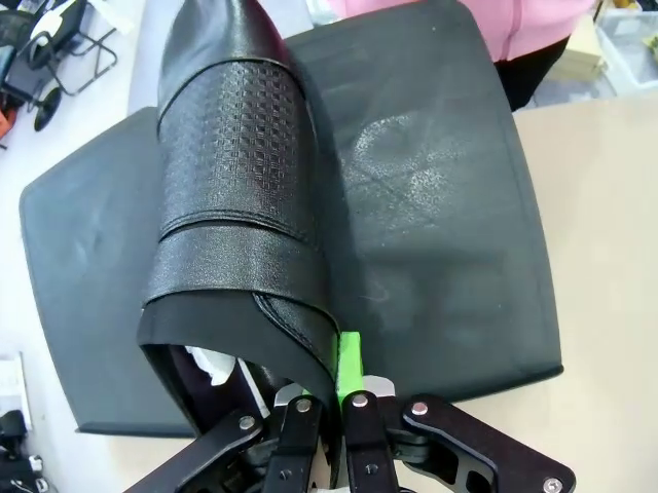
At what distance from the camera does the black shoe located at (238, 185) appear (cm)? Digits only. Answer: 12.5
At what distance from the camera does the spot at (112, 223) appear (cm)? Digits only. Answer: 25.8
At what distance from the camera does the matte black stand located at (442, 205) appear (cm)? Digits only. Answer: 21.0
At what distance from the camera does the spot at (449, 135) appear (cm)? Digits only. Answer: 20.4
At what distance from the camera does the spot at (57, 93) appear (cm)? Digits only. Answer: 202.3
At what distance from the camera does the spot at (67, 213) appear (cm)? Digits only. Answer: 26.8
